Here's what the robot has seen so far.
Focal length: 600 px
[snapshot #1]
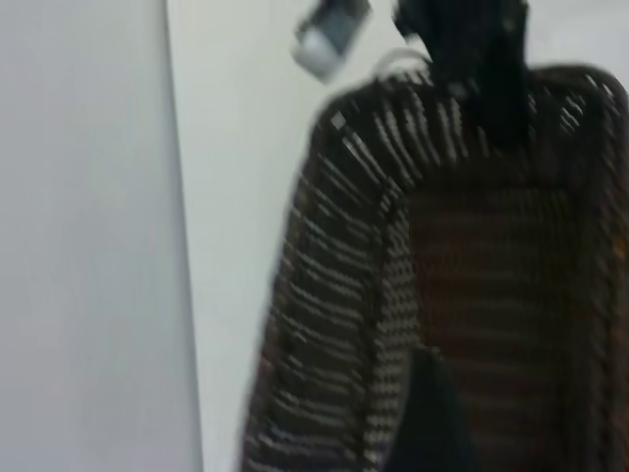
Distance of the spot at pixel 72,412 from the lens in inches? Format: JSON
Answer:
{"result_in": 22.9}
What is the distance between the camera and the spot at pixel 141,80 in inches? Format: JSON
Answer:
{"result_in": 26.2}
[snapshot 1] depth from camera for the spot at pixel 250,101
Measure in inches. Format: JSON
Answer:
{"result_in": 25.9}
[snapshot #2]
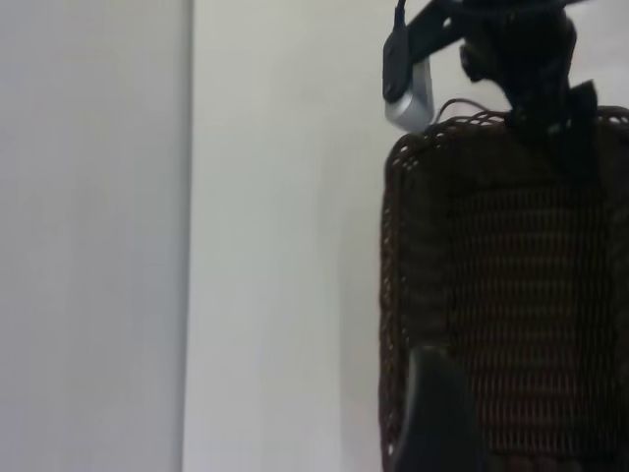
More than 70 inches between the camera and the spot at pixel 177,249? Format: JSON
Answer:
{"result": false}
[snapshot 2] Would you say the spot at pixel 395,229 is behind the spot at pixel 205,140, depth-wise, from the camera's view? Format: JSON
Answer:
{"result": false}
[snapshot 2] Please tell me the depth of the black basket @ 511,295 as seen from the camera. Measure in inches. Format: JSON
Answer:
{"result_in": 20.5}
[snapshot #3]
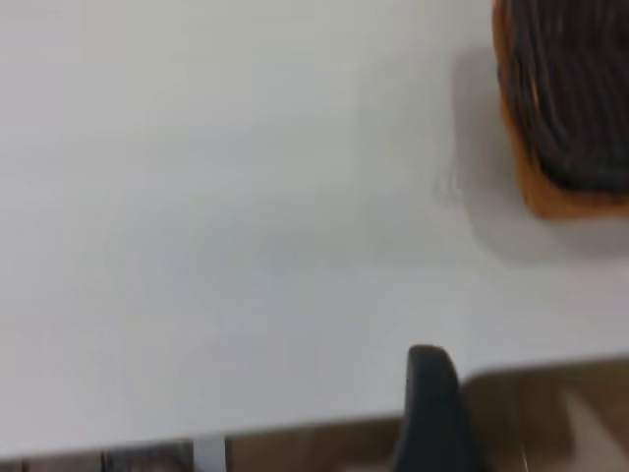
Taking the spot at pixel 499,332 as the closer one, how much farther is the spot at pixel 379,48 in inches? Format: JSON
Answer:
{"result_in": 3.2}
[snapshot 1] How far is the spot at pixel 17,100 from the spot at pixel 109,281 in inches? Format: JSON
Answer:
{"result_in": 7.6}
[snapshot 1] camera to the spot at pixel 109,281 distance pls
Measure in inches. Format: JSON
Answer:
{"result_in": 24.4}
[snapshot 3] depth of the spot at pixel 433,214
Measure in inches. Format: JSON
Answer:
{"result_in": 20.1}
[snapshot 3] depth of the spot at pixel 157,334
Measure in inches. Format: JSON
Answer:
{"result_in": 18.4}
